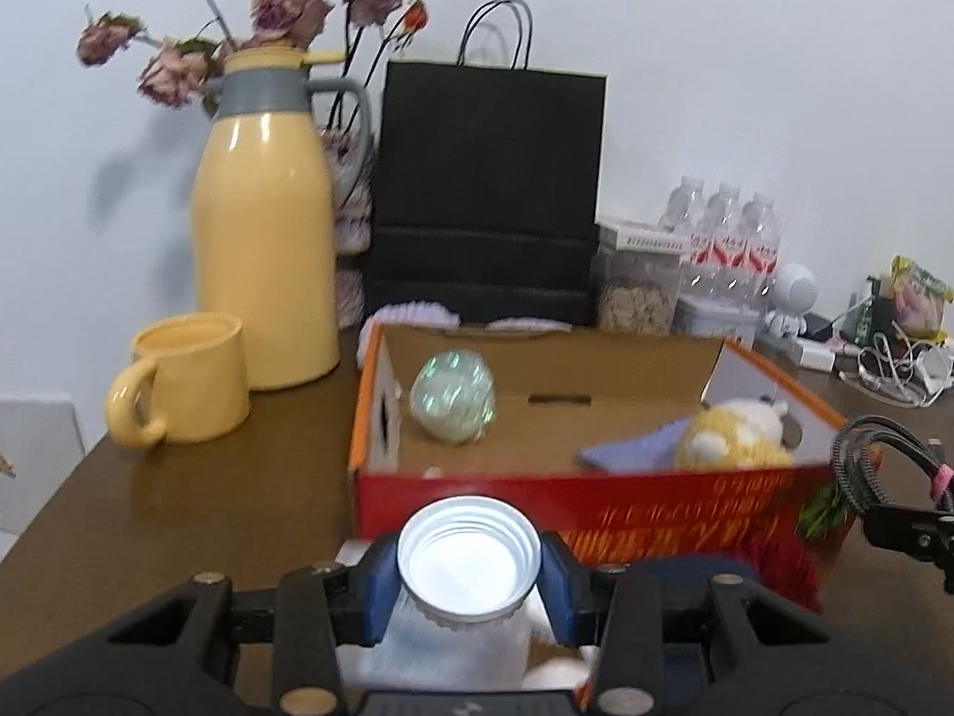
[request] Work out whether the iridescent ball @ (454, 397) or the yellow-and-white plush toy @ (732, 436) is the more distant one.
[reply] Farther: the iridescent ball
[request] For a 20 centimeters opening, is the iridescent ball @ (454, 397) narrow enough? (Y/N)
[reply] Y
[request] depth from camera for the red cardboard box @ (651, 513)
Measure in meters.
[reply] It's 0.259 meters away.
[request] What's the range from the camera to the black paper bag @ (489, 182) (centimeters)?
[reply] I'd say 55.6 centimeters.
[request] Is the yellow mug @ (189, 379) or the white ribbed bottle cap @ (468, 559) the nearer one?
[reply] Going with the white ribbed bottle cap.
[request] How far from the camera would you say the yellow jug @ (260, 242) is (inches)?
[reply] Somewhere near 16.2 inches.
